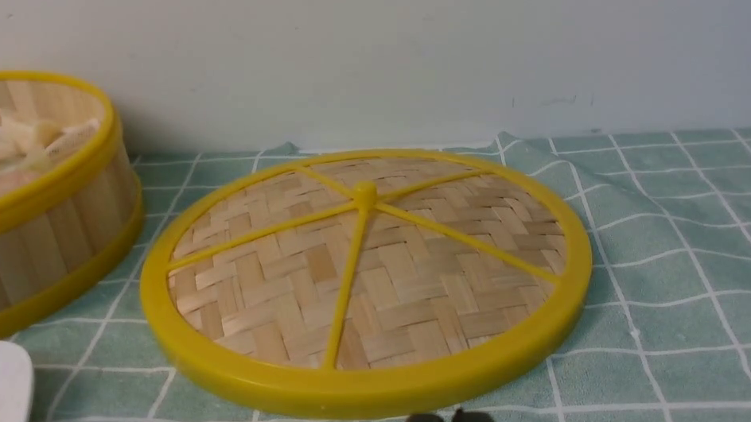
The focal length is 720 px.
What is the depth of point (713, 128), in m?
0.569
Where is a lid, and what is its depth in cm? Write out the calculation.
Location: (367, 283)
Edge pixels: (143, 302), (592, 267)
Size in the image = √((592 - 143)² + (302 - 267)²) = 450 px
Actual size ≈ 24.3 cm
Depth = focal length × actual size / size in the image = 720 × 24.3 / 450 = 38.9 cm
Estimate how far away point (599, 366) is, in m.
0.354
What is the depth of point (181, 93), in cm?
55.1
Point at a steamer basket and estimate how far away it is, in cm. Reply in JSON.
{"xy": [12, 243], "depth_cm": 37.9}
